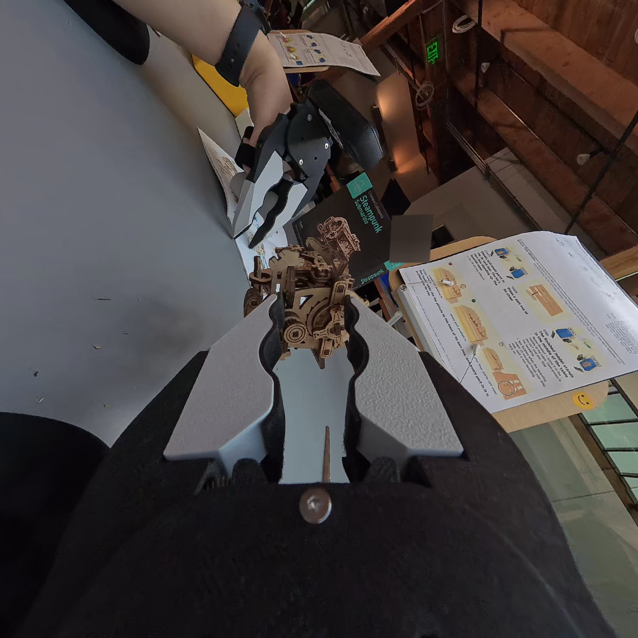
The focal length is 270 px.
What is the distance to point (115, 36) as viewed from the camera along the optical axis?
0.267m

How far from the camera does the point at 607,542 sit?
2.924 m

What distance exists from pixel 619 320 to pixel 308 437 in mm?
537

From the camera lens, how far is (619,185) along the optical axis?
306.4 centimetres

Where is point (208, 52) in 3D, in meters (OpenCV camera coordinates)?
(-0.118, -0.284, 0.285)

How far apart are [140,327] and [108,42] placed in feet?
1.033

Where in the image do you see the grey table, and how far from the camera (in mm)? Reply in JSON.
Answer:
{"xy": [103, 241], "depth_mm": 169}

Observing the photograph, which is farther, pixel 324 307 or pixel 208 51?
pixel 208 51

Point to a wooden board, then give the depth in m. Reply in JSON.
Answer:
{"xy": [532, 417], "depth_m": 0.389}

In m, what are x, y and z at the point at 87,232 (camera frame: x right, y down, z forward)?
(-0.140, -0.052, 0.162)

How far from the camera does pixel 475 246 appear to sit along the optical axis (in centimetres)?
52.5

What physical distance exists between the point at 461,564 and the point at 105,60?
16.40 inches

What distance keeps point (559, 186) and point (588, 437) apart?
3.416 metres

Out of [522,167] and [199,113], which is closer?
[199,113]

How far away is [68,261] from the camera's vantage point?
5.73 inches

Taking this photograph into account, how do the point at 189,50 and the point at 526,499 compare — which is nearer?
the point at 526,499

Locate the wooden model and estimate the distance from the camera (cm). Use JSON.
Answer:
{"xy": [303, 310], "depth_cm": 14.7}

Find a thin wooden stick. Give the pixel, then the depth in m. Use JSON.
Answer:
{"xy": [326, 452], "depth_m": 0.281}

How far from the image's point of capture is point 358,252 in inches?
18.24

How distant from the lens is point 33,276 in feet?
0.422

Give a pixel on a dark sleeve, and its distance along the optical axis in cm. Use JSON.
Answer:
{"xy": [41, 466], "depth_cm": 9.1}

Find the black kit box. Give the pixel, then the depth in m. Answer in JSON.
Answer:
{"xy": [345, 221], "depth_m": 0.489}

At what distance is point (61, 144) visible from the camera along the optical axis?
0.567 feet
